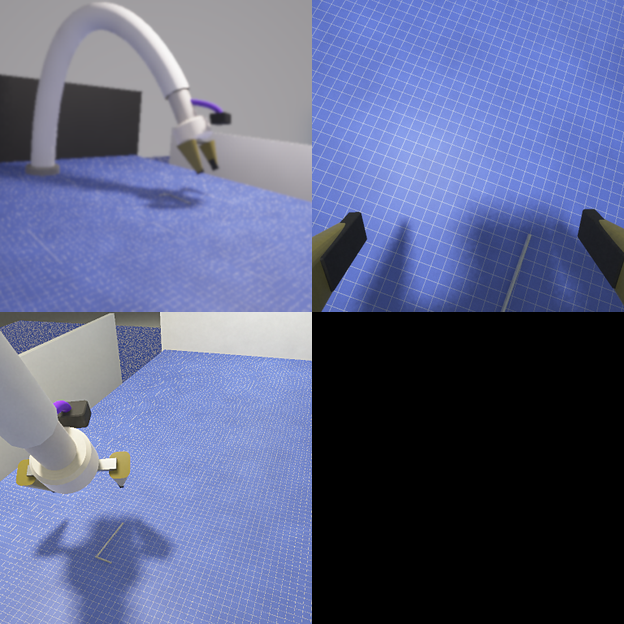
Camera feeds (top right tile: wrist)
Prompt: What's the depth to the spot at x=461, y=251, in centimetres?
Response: 16.0 cm

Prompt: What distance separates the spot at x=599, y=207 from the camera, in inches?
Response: 6.8 in

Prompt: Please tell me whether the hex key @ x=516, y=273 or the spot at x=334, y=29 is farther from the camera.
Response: the spot at x=334, y=29

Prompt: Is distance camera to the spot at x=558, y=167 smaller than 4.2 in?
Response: no

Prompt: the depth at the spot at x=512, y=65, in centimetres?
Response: 19.2 cm

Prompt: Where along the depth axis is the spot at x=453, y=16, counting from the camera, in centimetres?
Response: 19.8 cm

